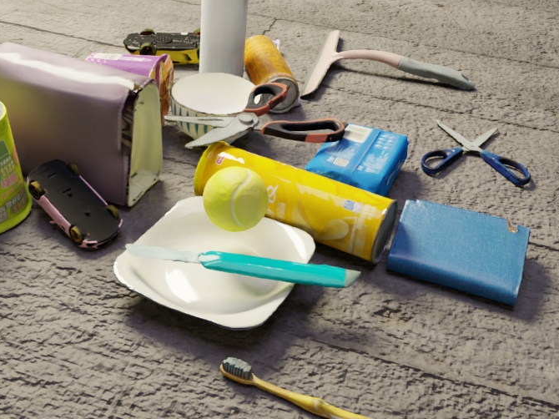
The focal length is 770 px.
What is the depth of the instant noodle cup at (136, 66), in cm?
97.1
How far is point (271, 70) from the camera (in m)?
1.075
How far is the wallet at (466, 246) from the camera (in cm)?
79.4
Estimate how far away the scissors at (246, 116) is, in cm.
89.4
